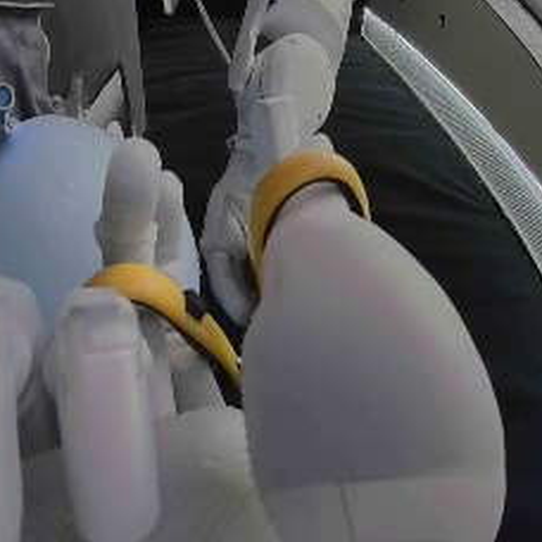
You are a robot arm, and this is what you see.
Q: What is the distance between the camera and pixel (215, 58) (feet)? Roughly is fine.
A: 6 feet
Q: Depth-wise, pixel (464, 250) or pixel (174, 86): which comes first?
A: pixel (464, 250)
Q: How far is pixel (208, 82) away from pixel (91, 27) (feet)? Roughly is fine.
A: 5 feet
